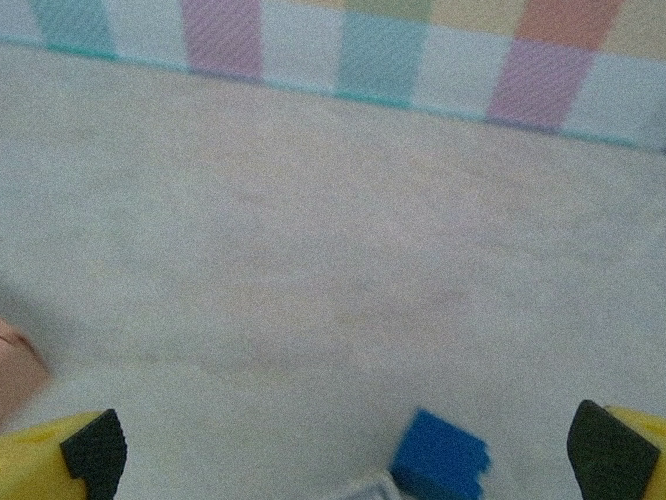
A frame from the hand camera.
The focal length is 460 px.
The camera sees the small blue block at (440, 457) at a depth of eight inches.
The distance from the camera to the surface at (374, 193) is sixteen inches.
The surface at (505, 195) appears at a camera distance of sixteen inches.
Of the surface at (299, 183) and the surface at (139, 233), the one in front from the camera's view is the surface at (139, 233).
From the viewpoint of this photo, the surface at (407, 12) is eighteen inches away.
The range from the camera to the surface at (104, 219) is fourteen inches.
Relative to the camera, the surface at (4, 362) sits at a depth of nine inches.
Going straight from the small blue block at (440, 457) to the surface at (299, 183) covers ten inches.
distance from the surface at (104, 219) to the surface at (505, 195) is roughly thirteen inches
